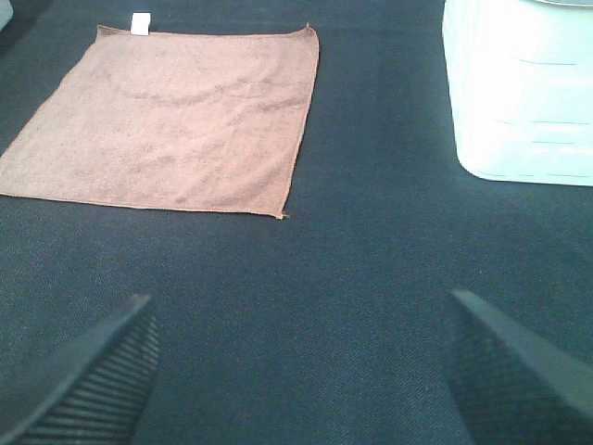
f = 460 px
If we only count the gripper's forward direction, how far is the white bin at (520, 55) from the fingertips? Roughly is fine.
27 cm.
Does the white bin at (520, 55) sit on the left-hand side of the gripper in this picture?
Nope.
